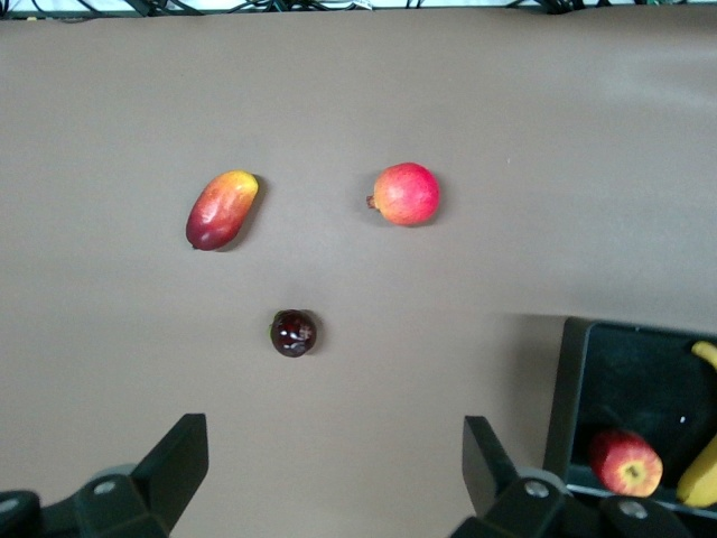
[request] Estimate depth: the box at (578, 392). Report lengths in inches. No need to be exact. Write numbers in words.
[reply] eighteen inches
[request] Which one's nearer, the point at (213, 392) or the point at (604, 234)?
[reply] the point at (604, 234)
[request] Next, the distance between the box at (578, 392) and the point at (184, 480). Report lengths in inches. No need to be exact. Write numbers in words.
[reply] seventeen inches
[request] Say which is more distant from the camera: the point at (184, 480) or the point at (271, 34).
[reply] the point at (271, 34)
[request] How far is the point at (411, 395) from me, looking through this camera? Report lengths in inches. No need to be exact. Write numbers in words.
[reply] twenty-three inches
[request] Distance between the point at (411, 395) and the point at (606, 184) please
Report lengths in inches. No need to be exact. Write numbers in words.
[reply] fourteen inches
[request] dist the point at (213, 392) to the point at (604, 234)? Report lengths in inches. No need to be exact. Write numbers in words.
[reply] twenty-two inches
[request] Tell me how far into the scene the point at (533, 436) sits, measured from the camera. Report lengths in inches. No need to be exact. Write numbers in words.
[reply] twenty-two inches
